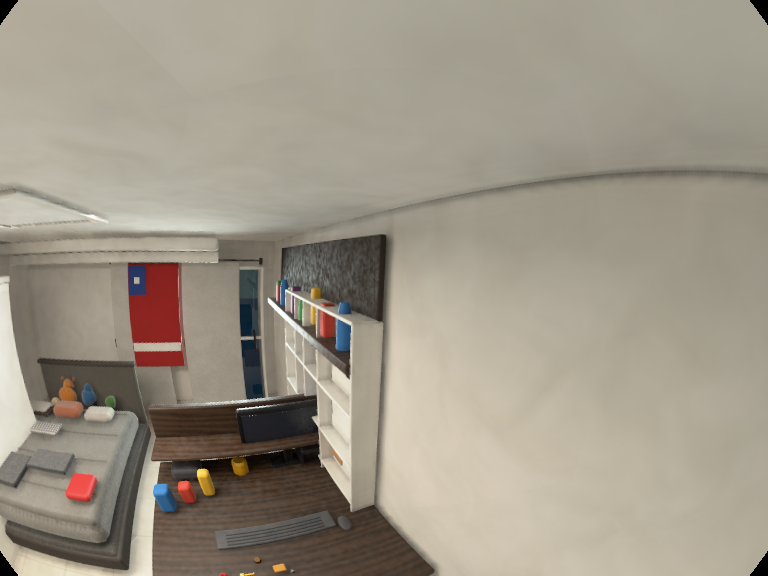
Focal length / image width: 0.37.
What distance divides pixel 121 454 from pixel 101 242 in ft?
8.45

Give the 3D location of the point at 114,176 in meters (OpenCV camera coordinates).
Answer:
(-1.023, -0.423, 0.650)

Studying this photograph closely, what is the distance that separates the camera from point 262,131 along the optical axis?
1.845 feet

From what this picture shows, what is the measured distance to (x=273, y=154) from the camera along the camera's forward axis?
72.1 centimetres

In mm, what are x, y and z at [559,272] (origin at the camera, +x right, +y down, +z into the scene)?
(549, -49, 759)

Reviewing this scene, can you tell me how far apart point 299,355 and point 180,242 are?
7.076ft

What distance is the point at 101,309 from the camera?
9.984 ft

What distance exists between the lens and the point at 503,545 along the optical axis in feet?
2.60

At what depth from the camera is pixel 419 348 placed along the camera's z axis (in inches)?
53.43

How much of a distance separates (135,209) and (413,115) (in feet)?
6.02

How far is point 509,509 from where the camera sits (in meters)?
0.82

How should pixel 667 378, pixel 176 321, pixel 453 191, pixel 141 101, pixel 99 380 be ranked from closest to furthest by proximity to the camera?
pixel 141 101, pixel 667 378, pixel 453 191, pixel 99 380, pixel 176 321

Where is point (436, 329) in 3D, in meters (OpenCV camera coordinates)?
(0.239, 0.189, 1.254)

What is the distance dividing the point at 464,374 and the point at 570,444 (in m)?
0.53

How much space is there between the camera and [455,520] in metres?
1.06

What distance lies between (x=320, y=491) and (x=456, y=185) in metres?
2.34

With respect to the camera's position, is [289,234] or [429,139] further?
[289,234]

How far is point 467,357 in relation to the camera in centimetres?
109.2

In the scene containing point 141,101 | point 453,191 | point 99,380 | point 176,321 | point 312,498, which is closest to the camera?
point 141,101

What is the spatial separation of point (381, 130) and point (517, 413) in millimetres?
998

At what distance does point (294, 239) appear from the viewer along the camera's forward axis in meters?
3.47

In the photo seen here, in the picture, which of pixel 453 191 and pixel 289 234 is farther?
pixel 289 234

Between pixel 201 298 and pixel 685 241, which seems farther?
pixel 201 298
